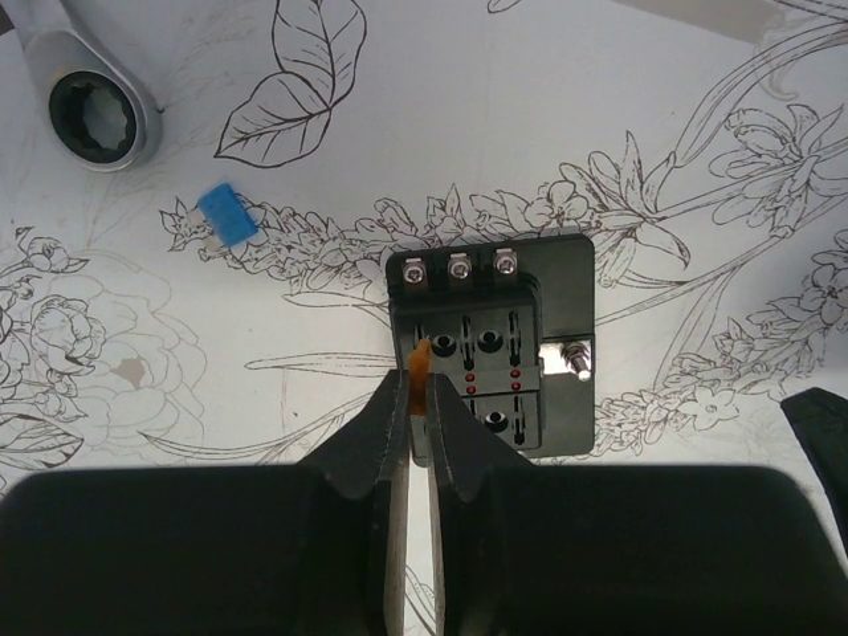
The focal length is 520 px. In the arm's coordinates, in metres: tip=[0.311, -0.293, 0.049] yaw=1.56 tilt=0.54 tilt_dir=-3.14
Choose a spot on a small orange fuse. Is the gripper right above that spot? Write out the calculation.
Small orange fuse: pixel (419, 358)
Going straight down, the gripper lands at: (406, 351)
Error right in the image ≈ 0.005 m
Error up in the image ≈ 0.007 m
Image right, in the arm's axes = (cos(yaw), sin(yaw)) = (cos(1.56), sin(1.56)) = (0.011, 1.000)
Image up, in the arm's axes = (-sin(yaw), cos(yaw)) = (-1.000, 0.011)
Move = error right * image right + error up * image up = 0.005 * (0.011, 1.000) + 0.007 * (-1.000, 0.011) = (-0.007, 0.005) m
Goal = tip + move = (0.311, -0.293) + (-0.007, 0.005) = (0.304, -0.288) m
Length of the move = sqrt((-0.007)^2 + 0.005^2) = 0.009 m
Lined up (within 0.02 m)? 0.009 < 0.02, so yes
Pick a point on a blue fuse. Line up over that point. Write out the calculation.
Blue fuse: pixel (221, 208)
Going straight down, the gripper lands at: (406, 351)
Error right in the image ≈ -0.062 m
Error up in the image ≈ 0.044 m
Image right, in the arm's axes = (cos(yaw), sin(yaw)) = (cos(1.56), sin(1.56)) = (0.011, 1.000)
Image up, in the arm's axes = (-sin(yaw), cos(yaw)) = (-1.000, 0.011)
Move = error right * image right + error up * image up = -0.062 * (0.011, 1.000) + 0.044 * (-1.000, 0.011) = (-0.045, -0.062) m
Goal = tip + move = (0.311, -0.293) + (-0.045, -0.062) = (0.266, -0.355) m
Length of the move = sqrt((-0.045)^2 + (-0.062)^2) = 0.077 m
Lined up before the move (within 0.02 m)? 0.077 >= 0.02, so no
